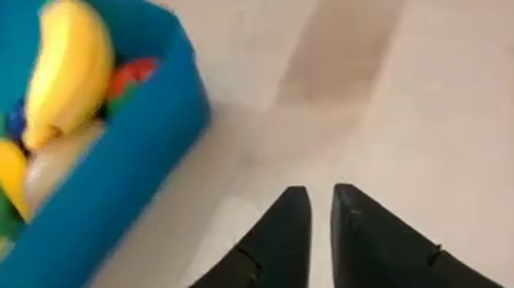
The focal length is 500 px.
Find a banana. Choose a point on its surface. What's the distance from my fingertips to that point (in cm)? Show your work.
Where the fingertips would meet: pixel (308, 211), depth ≈ 11.0 cm
Banana: pixel (75, 60), depth ≈ 23.2 cm
Ahead = object depth - fingertip depth = 23.2 - 11.0 = 12.2 cm
Right of the fingertips ≈ -9.7 cm
Down from the fingertips ≈ -4.9 cm
Distance = sqrt(ahead^2 + right^2 + down^2) = sqrt(12.2^2 + (-9.7)^2 + (-4.9)^2) = 16.3 cm
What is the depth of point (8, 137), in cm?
25.1
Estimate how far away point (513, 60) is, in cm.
23.7
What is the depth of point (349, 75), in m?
0.26
